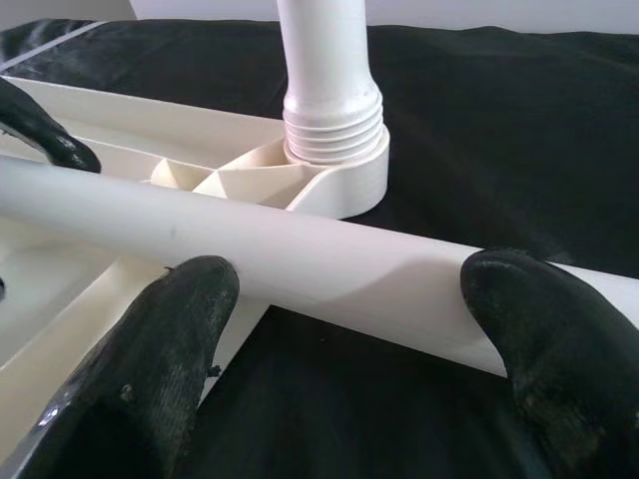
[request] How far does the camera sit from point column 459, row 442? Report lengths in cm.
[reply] 14.8 centimeters
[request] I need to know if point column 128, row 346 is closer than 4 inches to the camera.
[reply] yep
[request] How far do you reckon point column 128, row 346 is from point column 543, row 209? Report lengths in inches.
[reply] 8.9 inches
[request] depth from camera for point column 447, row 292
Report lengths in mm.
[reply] 100 millimeters
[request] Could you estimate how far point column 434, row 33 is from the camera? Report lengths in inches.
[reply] 15.9 inches
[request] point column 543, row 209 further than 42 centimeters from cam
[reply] nope
